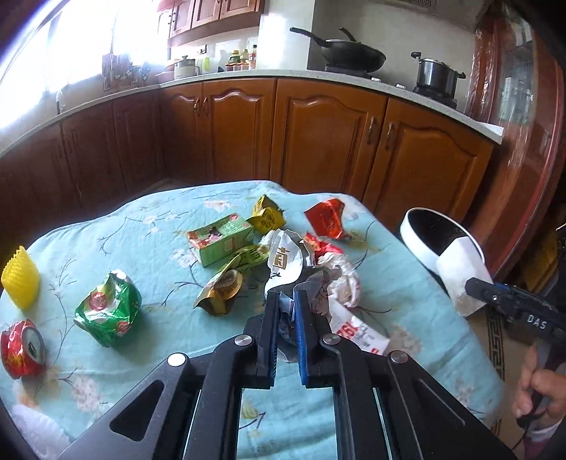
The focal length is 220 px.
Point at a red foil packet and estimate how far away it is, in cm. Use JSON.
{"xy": [327, 219], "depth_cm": 34.1}
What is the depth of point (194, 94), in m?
0.926
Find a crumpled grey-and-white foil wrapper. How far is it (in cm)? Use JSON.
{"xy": [287, 269], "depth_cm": 14.6}
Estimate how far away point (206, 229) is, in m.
0.300
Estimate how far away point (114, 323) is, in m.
0.171
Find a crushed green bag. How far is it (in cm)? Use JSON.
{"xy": [108, 311], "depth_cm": 17.8}
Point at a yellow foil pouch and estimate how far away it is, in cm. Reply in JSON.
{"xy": [266, 218], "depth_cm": 31.3}
